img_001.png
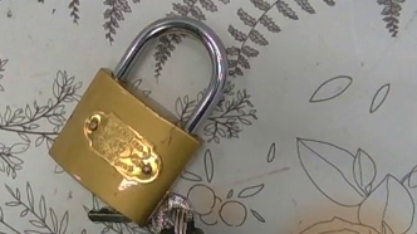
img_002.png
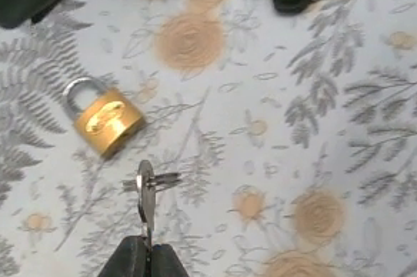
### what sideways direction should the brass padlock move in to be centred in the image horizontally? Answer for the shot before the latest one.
Right.

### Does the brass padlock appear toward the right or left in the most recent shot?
Left.

